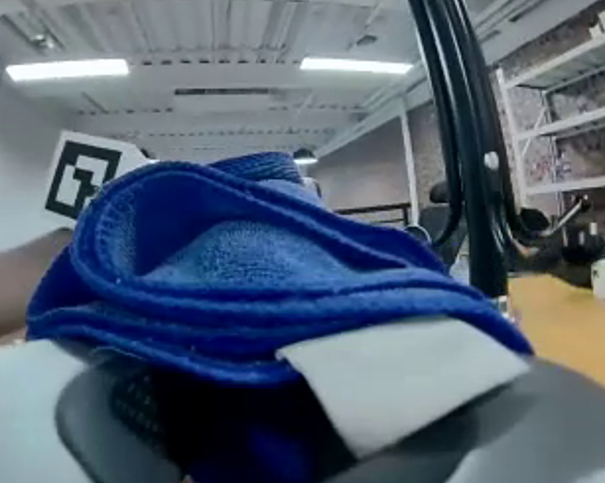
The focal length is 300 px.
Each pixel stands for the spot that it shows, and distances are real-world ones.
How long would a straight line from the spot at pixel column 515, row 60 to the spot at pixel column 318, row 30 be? approx 189.9 cm
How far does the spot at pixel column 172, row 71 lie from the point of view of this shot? About 269.0 cm.
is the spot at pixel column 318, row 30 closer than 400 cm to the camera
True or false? true
